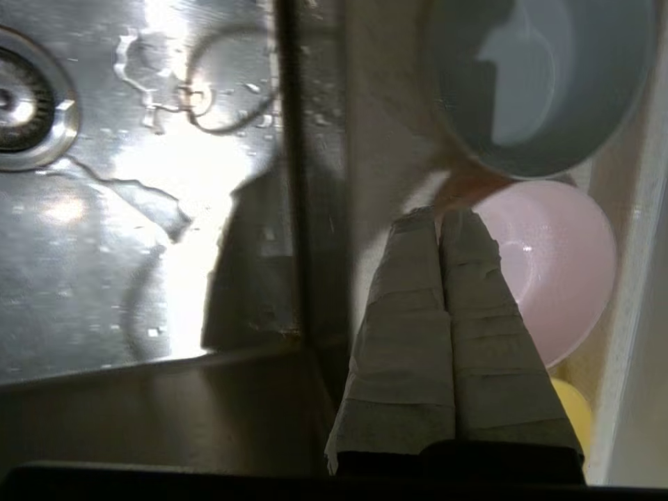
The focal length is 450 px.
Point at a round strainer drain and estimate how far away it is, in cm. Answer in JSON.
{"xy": [10, 101], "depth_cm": 38.3}
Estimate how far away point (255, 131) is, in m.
0.436
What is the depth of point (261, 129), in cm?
43.6
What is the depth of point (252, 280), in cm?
47.4
